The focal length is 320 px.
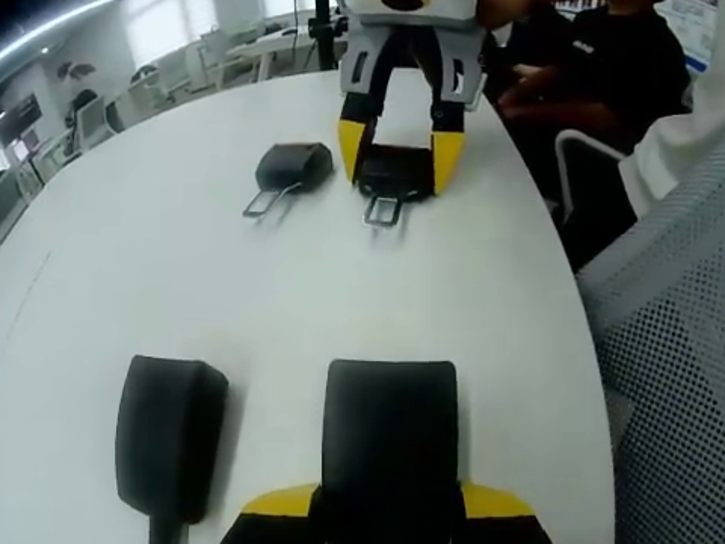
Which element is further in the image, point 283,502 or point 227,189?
point 227,189

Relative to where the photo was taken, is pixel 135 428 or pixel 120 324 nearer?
pixel 135 428

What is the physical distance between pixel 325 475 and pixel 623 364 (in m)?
0.173

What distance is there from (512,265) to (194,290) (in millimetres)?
202

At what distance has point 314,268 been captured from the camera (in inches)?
7.50

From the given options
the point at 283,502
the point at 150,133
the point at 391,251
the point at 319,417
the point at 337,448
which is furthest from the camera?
the point at 150,133

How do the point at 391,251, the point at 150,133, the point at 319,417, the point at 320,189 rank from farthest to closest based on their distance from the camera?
the point at 150,133, the point at 320,189, the point at 391,251, the point at 319,417

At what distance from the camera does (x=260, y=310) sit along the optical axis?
17.4cm

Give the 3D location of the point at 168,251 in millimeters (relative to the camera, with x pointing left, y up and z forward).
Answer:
(151, 22, 218)

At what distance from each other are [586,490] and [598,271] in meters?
0.131

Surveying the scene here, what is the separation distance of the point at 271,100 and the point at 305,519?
514mm

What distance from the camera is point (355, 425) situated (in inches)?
4.15

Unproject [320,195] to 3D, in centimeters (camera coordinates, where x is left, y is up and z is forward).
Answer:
(3.2, 5.9, 23.8)

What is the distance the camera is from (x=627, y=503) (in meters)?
0.095

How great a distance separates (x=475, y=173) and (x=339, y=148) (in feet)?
0.412

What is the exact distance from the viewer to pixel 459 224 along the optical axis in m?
0.209

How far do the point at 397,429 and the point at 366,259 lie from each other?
0.110 metres

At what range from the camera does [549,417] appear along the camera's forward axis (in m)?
0.121

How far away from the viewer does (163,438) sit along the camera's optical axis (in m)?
0.102

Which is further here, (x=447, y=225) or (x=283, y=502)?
(x=447, y=225)

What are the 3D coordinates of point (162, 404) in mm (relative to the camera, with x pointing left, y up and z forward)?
(88, -52, 111)

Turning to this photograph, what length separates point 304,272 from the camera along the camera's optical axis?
18.9 centimetres

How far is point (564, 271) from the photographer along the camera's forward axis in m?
0.179
